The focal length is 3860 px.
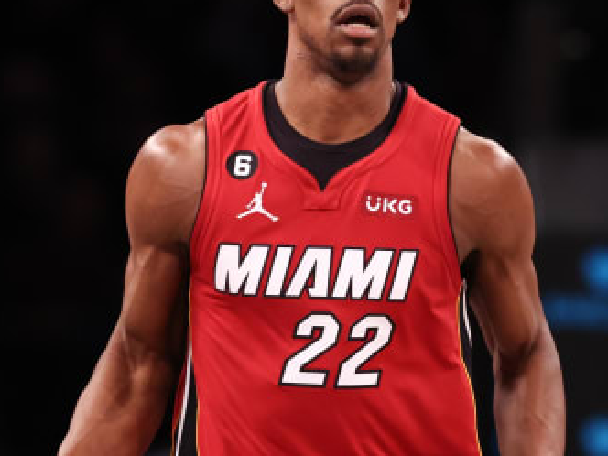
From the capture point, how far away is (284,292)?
29.4 ft

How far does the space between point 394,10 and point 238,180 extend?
1.80 feet

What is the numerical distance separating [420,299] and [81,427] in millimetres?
1103

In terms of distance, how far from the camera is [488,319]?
9.43m

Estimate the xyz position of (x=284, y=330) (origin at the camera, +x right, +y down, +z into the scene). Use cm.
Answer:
(-4, 24, 899)

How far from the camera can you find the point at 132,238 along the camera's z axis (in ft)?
30.8

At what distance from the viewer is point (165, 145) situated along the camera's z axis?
368 inches

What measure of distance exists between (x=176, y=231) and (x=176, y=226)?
0.02 metres

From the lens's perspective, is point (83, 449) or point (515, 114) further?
point (515, 114)

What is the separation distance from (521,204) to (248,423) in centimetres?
84

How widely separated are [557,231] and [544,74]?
2.67 feet

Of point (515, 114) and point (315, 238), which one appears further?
point (515, 114)

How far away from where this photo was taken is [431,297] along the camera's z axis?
9006mm

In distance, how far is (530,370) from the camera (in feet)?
30.9

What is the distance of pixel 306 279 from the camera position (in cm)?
895

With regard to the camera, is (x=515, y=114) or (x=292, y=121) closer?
(x=292, y=121)

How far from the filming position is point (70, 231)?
21523mm

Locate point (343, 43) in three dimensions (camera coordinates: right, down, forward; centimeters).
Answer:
(9, -43, 905)

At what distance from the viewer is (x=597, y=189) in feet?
58.3

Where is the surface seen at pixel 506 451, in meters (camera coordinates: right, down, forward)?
(0.49, 0.54, 9.39)

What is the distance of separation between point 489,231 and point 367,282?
0.38 m
